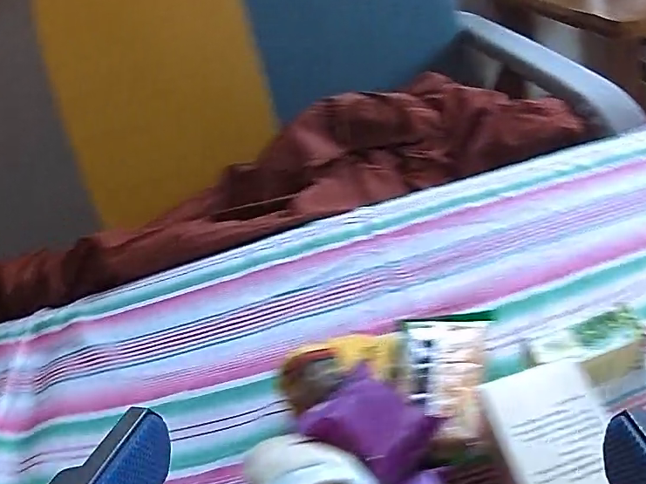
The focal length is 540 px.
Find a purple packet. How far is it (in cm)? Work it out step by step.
Pixel: (364, 417)
Edge pixels: (330, 397), (419, 461)
Size in pixels = √((419 - 330)² + (461 - 397)²) = 110 px
Physical size ≈ 5.4 cm
Distance from the camera = focal length × physical size / size in pixels = 540 × 5.4 / 110 = 26.5 cm
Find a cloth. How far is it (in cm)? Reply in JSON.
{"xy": [355, 150], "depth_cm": 62.3}
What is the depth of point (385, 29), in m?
0.891
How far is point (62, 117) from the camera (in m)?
0.822
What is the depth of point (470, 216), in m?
0.448
